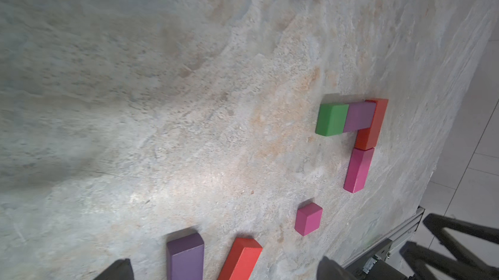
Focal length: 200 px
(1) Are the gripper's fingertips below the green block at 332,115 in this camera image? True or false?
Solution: True.
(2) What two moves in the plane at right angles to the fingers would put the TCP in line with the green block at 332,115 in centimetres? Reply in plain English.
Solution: 10.8 centimeters to the right and 2.8 centimeters up to line up with the green block at 332,115.
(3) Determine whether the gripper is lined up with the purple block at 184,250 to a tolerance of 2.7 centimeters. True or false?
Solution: false
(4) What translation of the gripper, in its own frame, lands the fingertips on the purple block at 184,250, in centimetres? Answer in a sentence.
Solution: Move 3.3 centimeters to the left, 4.8 centimeters down and 4.8 centimeters forward.
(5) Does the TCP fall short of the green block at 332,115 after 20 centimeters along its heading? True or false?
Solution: false
